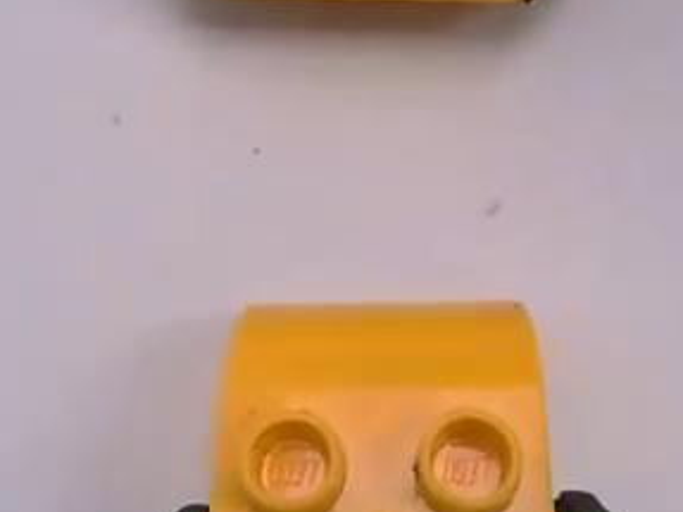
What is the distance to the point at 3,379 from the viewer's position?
11.8 cm

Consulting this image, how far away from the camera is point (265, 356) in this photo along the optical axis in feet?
0.31

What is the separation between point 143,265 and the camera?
124mm

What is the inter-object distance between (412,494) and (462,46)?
0.07 metres

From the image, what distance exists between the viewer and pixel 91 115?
13.5 cm

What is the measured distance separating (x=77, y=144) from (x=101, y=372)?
3.5 cm

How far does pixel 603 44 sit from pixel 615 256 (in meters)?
0.04

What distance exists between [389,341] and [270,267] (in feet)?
0.10

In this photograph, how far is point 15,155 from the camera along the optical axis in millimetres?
133

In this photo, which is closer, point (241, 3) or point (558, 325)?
point (558, 325)

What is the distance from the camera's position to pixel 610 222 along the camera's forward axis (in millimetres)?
121

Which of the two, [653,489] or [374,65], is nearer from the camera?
[653,489]

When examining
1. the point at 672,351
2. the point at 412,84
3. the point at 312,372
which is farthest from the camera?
the point at 412,84

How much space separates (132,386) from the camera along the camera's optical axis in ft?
0.38

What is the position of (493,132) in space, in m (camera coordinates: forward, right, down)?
(0.129, 0.021, -0.017)

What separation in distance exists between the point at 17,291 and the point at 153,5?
0.05 meters

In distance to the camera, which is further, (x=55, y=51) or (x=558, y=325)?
(x=55, y=51)

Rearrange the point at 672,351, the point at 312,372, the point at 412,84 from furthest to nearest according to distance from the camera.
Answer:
the point at 412,84 → the point at 672,351 → the point at 312,372

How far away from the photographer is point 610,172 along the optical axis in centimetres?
12.5

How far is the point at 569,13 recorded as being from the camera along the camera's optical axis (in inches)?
5.43

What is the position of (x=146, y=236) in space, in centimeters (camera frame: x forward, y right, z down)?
(12.6, -2.6, -0.3)

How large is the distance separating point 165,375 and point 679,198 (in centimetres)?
7.1

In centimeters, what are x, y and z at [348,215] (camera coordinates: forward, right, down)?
(12.5, 0.1, -0.6)
